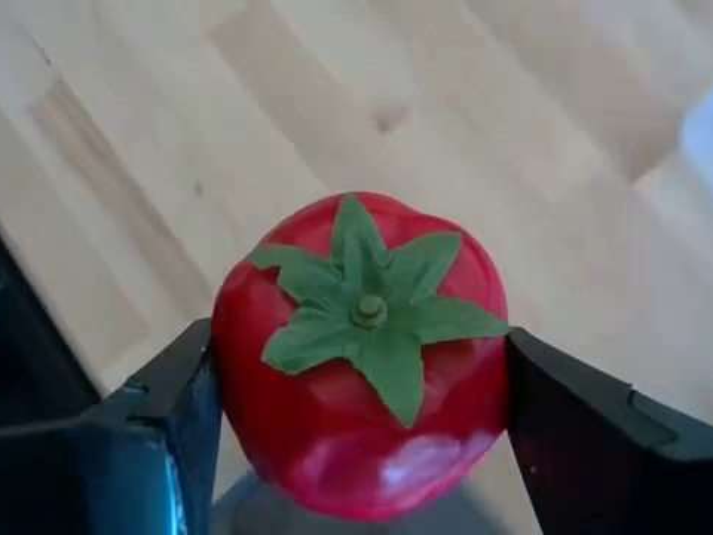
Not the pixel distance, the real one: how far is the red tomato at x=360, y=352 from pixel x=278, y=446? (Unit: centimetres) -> 2.3 cm
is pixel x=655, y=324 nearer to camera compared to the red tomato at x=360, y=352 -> no
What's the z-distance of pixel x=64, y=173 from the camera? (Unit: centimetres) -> 31.1 cm
